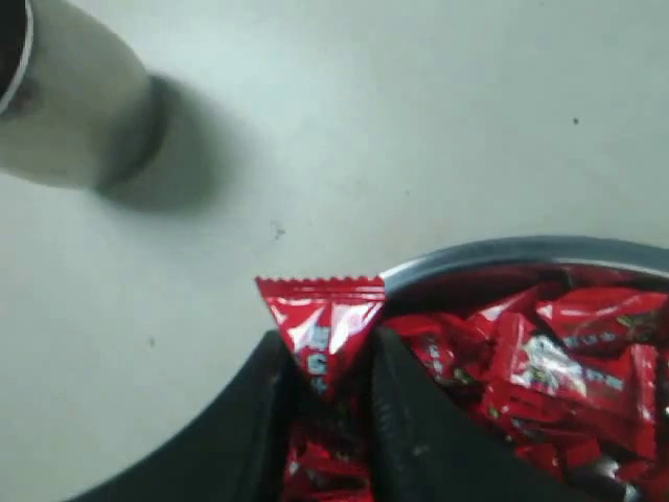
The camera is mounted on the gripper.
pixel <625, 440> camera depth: 14.8 cm
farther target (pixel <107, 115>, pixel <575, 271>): Pixel <107, 115>
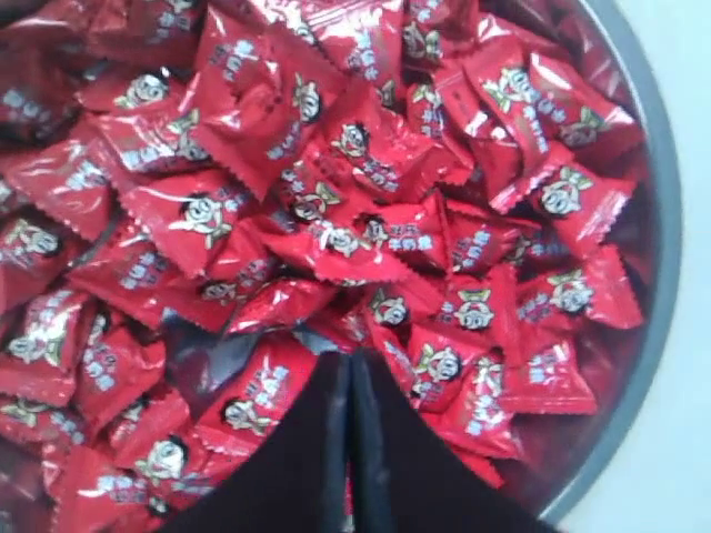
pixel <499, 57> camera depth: 16.5 cm
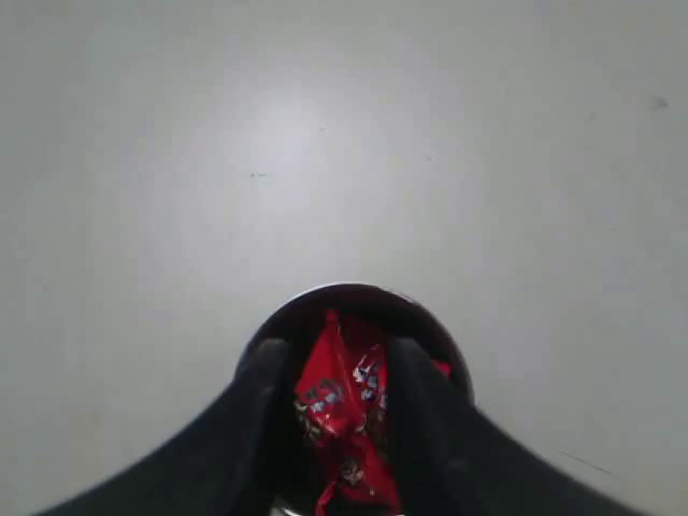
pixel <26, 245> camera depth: 26.1 cm
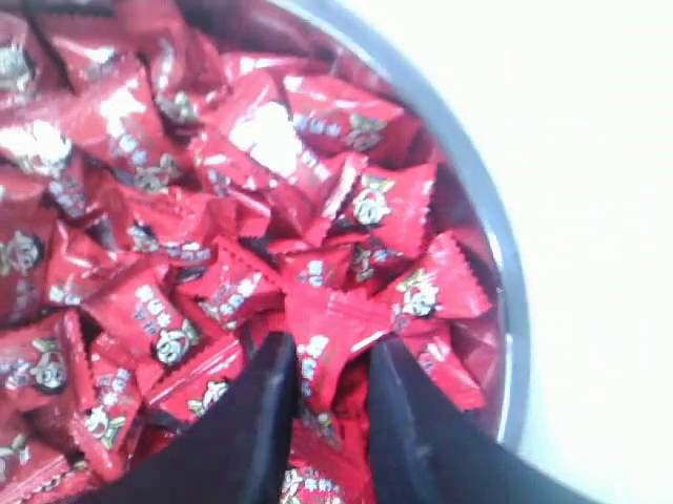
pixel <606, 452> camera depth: 20.5 cm
